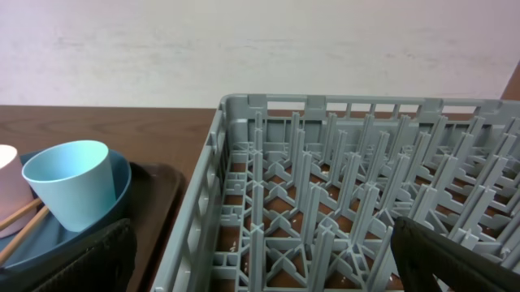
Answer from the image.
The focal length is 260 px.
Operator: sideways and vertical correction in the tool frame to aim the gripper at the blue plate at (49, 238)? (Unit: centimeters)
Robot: To center the blue plate at (49, 238) on the tool axis, the gripper moves 22.9 cm to the left and 14.1 cm down.
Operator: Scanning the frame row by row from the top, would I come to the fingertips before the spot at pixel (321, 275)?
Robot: Yes.
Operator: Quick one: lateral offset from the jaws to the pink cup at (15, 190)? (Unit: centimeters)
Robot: Close to 25.6 cm to the left.
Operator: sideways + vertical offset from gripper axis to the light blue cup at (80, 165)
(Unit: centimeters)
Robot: You'd move 20.6 cm to the left and 7.5 cm down.
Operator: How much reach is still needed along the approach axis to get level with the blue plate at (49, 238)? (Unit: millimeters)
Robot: 145 mm ahead.
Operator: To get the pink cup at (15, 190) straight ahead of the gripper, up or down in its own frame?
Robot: To aim directly at the pink cup at (15, 190), the end effector must shift, in its own frame, down.
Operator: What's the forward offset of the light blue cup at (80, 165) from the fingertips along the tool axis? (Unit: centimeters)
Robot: Around 19.1 cm forward.
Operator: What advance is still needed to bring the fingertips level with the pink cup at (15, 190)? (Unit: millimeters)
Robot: Estimated 156 mm.
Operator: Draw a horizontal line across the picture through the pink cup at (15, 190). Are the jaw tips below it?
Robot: Yes.
